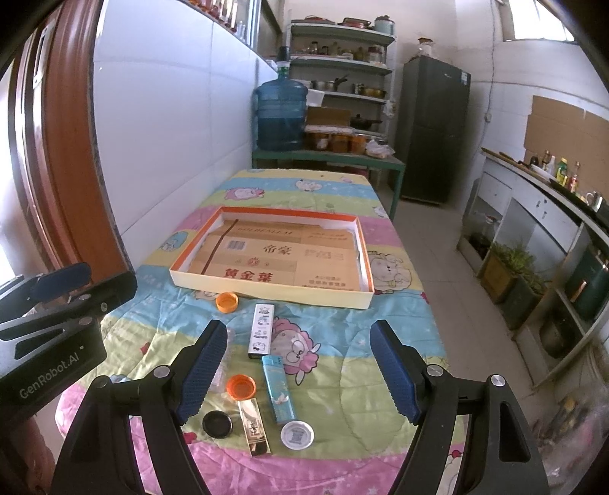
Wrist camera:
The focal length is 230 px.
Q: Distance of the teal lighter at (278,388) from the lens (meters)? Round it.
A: 0.21 meters
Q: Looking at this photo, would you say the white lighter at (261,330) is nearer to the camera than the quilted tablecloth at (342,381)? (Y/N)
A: N
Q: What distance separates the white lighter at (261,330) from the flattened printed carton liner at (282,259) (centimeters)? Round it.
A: 15 centimeters
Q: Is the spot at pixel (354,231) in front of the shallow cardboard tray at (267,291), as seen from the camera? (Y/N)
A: N
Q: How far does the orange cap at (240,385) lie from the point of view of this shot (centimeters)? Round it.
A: 22 centimeters
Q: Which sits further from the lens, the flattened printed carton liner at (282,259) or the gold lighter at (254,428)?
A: The flattened printed carton liner
